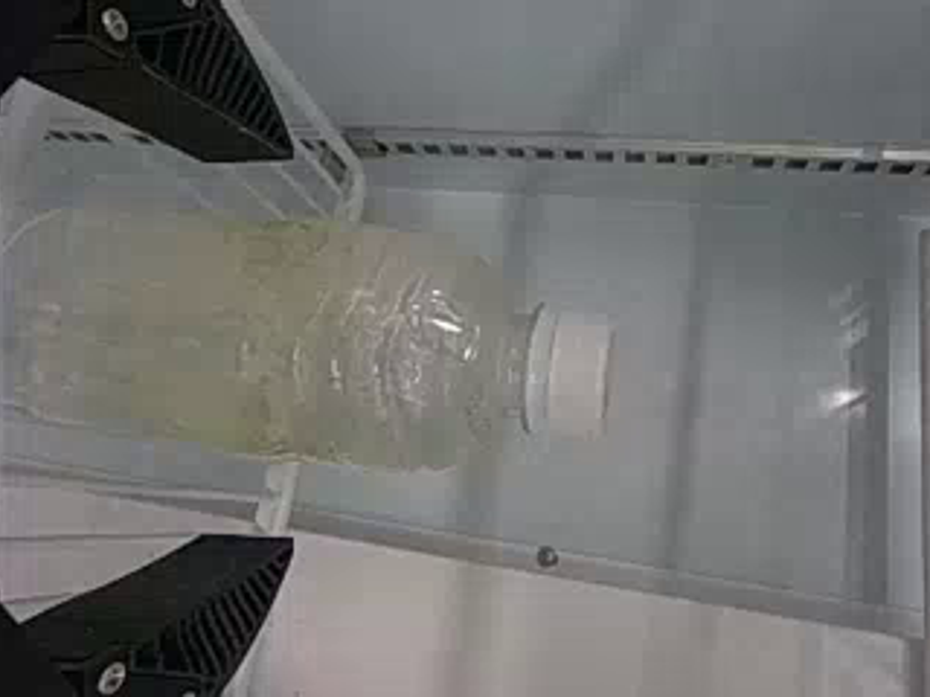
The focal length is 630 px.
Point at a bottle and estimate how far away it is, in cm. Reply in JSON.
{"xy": [312, 341], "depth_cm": 13.4}
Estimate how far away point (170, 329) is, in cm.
14.3
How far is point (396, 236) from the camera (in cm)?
14.7
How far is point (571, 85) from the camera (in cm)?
25.2
